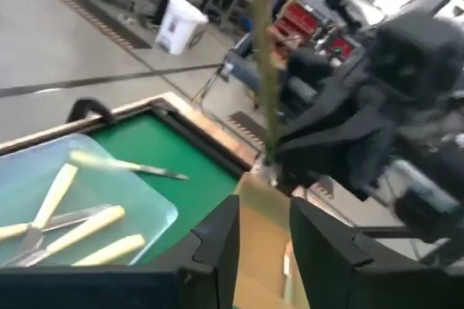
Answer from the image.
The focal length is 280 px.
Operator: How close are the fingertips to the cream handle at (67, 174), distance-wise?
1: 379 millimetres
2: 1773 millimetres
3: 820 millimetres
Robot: 1
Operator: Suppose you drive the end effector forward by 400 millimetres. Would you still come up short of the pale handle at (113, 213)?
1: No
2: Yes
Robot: 1
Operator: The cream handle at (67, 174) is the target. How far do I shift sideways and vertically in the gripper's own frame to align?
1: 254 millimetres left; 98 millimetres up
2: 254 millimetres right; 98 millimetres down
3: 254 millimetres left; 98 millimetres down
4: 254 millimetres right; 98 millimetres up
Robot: 3
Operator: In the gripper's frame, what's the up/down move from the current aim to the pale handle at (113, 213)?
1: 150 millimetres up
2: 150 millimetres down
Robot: 2
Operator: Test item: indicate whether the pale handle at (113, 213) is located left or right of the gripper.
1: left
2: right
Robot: 1
